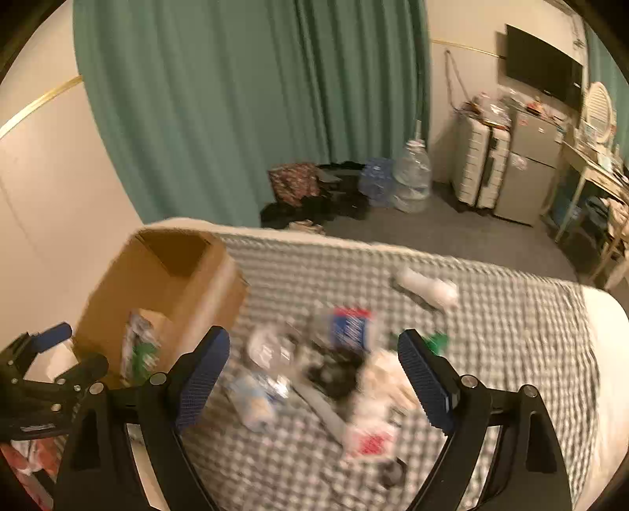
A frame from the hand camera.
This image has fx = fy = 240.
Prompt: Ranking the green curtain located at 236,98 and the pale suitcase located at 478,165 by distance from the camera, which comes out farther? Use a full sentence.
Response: Depth comparison of the green curtain located at 236,98 and the pale suitcase located at 478,165: the farther is the pale suitcase.

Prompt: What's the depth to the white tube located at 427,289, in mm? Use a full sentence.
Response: The camera sees the white tube located at 427,289 at a depth of 339mm.

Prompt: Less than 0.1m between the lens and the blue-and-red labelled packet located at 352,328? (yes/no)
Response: No.

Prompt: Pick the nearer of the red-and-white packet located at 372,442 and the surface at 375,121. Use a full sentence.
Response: Of the red-and-white packet located at 372,442 and the surface at 375,121, the camera is closer to the red-and-white packet located at 372,442.

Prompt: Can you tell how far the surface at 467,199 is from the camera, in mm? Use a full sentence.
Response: The z-distance from the camera to the surface at 467,199 is 1331mm.

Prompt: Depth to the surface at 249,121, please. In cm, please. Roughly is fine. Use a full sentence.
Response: The distance between the lens and the surface at 249,121 is 107cm.

